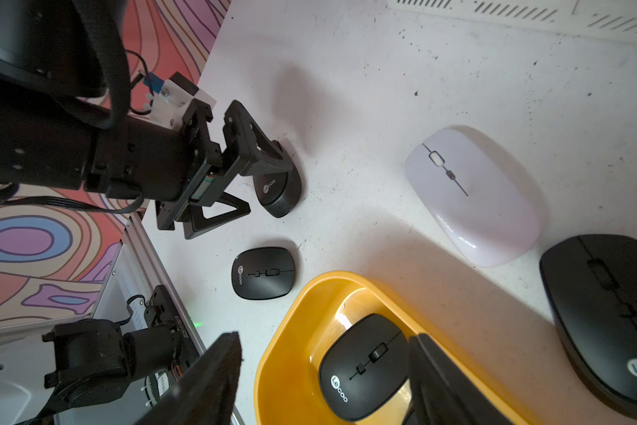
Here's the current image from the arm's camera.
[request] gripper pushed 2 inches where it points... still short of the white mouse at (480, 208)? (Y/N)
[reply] Y
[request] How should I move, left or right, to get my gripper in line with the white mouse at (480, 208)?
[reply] right
